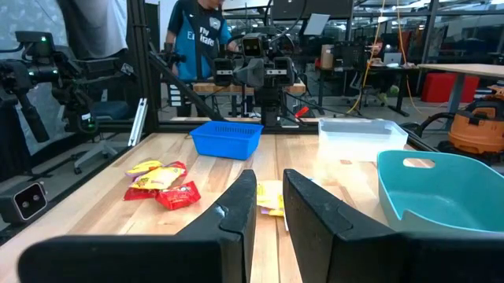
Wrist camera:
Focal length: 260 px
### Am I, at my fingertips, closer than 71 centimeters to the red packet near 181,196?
Yes

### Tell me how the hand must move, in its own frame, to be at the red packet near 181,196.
12.6 centimeters left, 18.0 centimeters down, 26.7 centimeters forward

